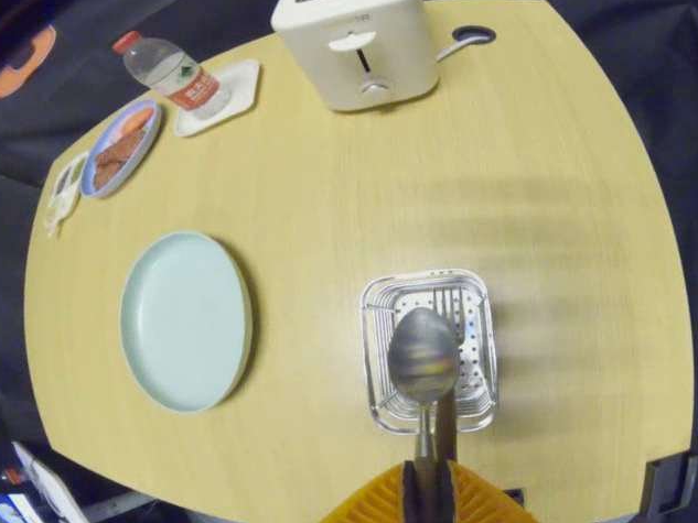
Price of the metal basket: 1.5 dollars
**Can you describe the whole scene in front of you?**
You are looking down at a light wooden table with a metal basket below your gripper, and a spoon is in view above the basket. A round pale green dish sits to the left, and a toaster stands at the far side. Near the far left edge there are a plastic bottle on a white tray and a plate of food.

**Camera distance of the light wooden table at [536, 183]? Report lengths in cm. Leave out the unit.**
29.6

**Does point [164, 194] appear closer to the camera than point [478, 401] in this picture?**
no

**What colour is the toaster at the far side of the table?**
The toaster is white.

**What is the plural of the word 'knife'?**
The plural of 'knife' is 'knives'.

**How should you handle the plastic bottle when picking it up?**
Grip it gently around the body, keeping it upright.

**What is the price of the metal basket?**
1.5 dollars

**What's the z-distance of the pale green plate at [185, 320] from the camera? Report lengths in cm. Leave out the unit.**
37.1

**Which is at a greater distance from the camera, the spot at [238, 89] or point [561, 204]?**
spot at [238, 89]

